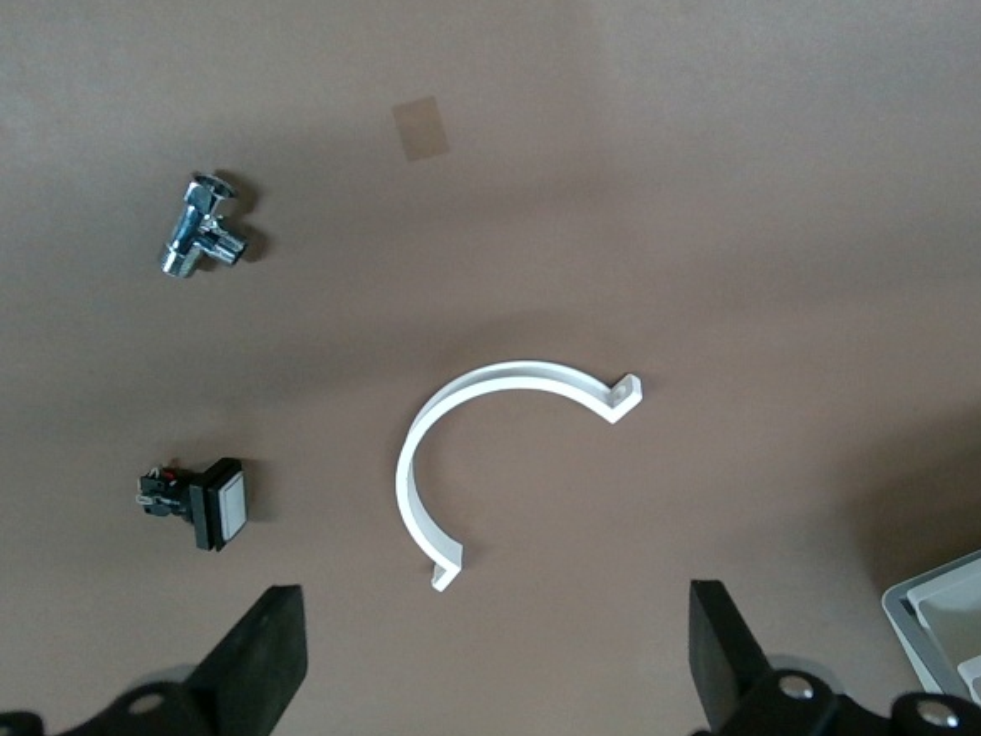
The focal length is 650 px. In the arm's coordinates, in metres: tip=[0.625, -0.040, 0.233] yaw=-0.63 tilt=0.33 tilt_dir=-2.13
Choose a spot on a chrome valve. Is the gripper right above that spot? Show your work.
Chrome valve: at (203, 225)
Where the gripper would land: (511, 292)
Gap right in the picture ≈ -0.164 m
Gap up in the picture ≈ 0.048 m
Picture right, in the arm's axes = (cos(yaw), sin(yaw)) = (cos(-0.63), sin(-0.63)) = (0.808, -0.589)
Picture up, in the arm's axes = (-sin(yaw), cos(yaw)) = (0.589, 0.808)
Move = gap right × picture right + gap up × picture up = -0.164 × (0.808, -0.589) + 0.048 × (0.589, 0.808) = (-0.104, 0.135) m
New position = tip + move = (0.625, -0.040) + (-0.104, 0.135) = (0.521, 0.095) m
Distance to move = √((-0.104)² + 0.135²) = 0.170 m
Lined up (within 0.02 m)? 0.170 ≥ 0.02, so no
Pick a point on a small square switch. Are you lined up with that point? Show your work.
Small square switch: at (203, 505)
Where the gripper would land: (511, 292)
Gap right in the picture ≈ -0.193 m
Gap up in the picture ≈ -0.120 m
Picture right, in the arm's axes = (cos(yaw), sin(yaw)) = (cos(-0.63), sin(-0.63)) = (0.808, -0.589)
Picture up, in the arm's axes = (-sin(yaw), cos(yaw)) = (0.589, 0.808)
Move = gap right × picture right + gap up × picture up = -0.193 × (0.808, -0.589) + (-0.120) × (0.589, 0.808) = (-0.227, 0.017) m
New position = tip + move = (0.625, -0.040) + (-0.227, 0.017) = (0.398, -0.023) m
Distance to move = √((-0.227)² + 0.017²) = 0.228 m
Lined up (within 0.02 m)? 0.228 ≥ 0.02, so no
